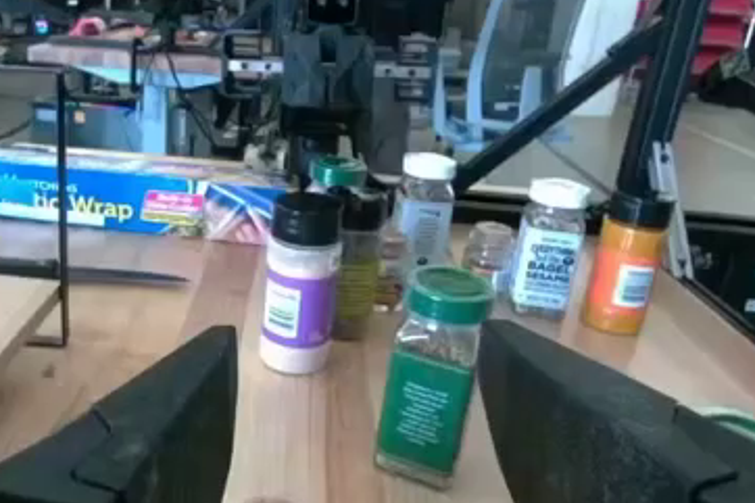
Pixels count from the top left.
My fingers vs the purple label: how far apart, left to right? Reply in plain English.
The arm's lateral step to align the jaws with the purple label is 0.7 cm to the left.
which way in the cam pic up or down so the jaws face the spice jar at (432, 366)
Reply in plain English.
For the fingers to point right at the spice jar at (432, 366), the wrist-cam view says move down.
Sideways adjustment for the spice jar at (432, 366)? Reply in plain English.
The lateral shift required before the jaws line up with the spice jar at (432, 366) is 5.7 cm to the right.
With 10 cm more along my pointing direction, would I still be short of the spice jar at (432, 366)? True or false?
True.
